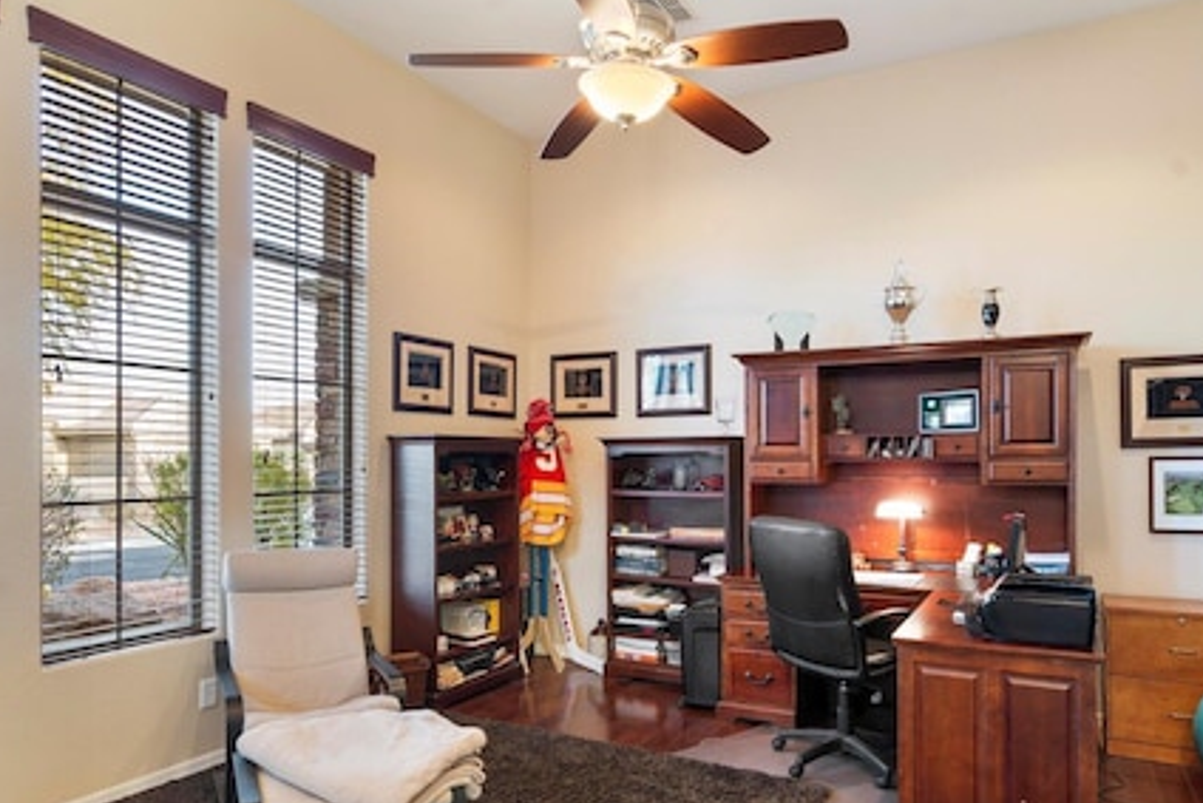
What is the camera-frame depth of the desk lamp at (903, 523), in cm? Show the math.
Edges: (902, 497), (901, 569)
Actual size parallel to the image plane ≈ 40.8 cm
Size in the image = √((902 - 901)² + (569 - 497)²) = 72 px
Focal length ≈ 780 px
Depth = focal length × actual size / size in the image = 780 × 40.8 / 72 = 442.0 cm
